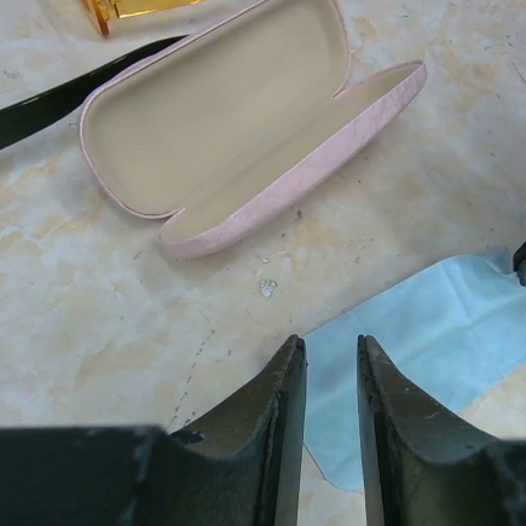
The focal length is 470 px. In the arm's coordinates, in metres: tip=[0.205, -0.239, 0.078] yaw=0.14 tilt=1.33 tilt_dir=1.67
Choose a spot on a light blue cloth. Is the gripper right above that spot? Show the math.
Light blue cloth: pixel (458, 325)
Going straight down, the gripper lands at: (306, 396)
Offset right in the picture ~ 0.075 m
Offset up in the picture ~ 0.038 m
Picture right, in the arm's axes = (cos(yaw), sin(yaw)) = (cos(0.14), sin(0.14)) = (0.990, 0.140)
Picture up, in the arm's axes = (-sin(yaw), cos(yaw)) = (-0.140, 0.990)
Move = offset right * picture right + offset up * picture up = 0.075 * (0.990, 0.140) + 0.038 * (-0.140, 0.990) = (0.069, 0.048) m
Goal = tip + move = (0.205, -0.239) + (0.069, 0.048) = (0.274, -0.191) m
Distance to move = sqrt(0.069**2 + 0.048**2) = 0.084 m
Lined up (within 0.02 m)? 0.084 >= 0.02, so no
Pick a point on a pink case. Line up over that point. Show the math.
Pink case: pixel (221, 128)
Going straight down, the gripper lands at: (306, 396)
Offset right in the picture ~ -0.049 m
Offset up in the picture ~ 0.130 m
Picture right, in the arm's axes = (cos(yaw), sin(yaw)) = (cos(0.14), sin(0.14)) = (0.990, 0.140)
Picture up, in the arm's axes = (-sin(yaw), cos(yaw)) = (-0.140, 0.990)
Move = offset right * picture right + offset up * picture up = -0.049 * (0.990, 0.140) + 0.130 * (-0.140, 0.990) = (-0.067, 0.122) m
Goal = tip + move = (0.205, -0.239) + (-0.067, 0.122) = (0.138, -0.117) m
Distance to move = sqrt((-0.067)**2 + 0.122**2) = 0.139 m
Lined up before the move (within 0.02 m)? 0.139 >= 0.02, so no
